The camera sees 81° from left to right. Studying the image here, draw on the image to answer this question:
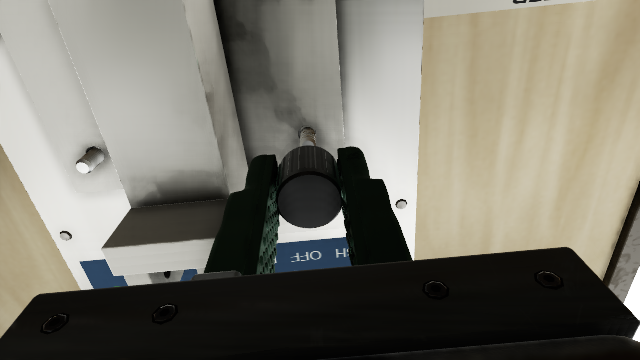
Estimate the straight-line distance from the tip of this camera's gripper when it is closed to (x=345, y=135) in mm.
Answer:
63

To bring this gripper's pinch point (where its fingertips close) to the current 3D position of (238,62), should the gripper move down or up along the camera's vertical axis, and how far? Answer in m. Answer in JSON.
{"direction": "up", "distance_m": 0.052}

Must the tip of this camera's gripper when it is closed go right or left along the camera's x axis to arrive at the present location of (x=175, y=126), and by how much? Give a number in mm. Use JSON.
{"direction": "left", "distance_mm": 51}

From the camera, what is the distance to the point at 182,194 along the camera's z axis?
0.530 ft

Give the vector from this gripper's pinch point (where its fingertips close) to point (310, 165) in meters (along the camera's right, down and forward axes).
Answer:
(0.001, -0.002, -0.022)

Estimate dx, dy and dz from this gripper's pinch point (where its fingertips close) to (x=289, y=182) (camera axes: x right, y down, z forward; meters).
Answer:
(-0.006, 0.005, -0.024)

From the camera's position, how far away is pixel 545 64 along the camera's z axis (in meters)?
0.68

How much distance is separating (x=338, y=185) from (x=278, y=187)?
0.074ft

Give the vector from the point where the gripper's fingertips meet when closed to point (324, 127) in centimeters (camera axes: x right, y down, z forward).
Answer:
(0.7, -2.3, 3.2)

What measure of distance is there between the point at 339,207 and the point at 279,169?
3.0 centimetres

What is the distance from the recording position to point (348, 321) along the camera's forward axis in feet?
0.21

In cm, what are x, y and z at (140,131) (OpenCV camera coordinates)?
(-7.0, -1.9, 14.7)

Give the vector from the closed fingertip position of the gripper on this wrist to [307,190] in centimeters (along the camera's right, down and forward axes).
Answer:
(0.0, 0.8, -2.2)

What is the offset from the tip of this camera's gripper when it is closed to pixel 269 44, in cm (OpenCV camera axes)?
(-1.8, -5.9, 1.1)

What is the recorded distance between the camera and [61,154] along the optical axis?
0.650 ft

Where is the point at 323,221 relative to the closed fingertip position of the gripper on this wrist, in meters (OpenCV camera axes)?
(0.006, 0.020, -0.015)

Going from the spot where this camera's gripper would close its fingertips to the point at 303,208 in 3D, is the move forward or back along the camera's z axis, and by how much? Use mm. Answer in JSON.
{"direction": "back", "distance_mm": 18}

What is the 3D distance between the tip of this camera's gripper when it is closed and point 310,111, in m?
0.04

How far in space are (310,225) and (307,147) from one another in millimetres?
32

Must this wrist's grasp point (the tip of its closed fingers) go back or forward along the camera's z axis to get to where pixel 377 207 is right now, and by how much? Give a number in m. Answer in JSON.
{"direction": "back", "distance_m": 0.047}
